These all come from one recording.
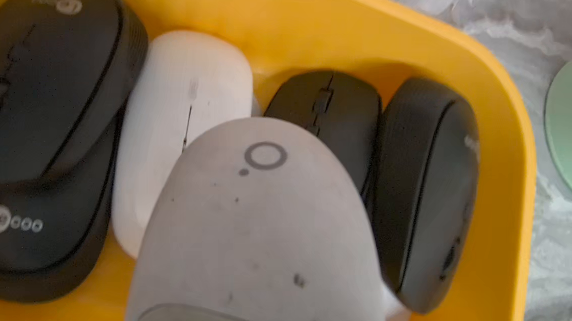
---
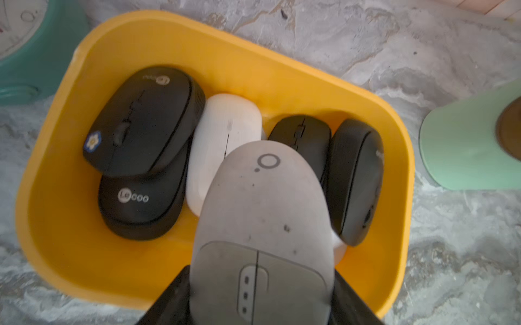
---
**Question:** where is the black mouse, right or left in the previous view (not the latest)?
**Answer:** Right.

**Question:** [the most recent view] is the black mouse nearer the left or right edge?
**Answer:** Right.

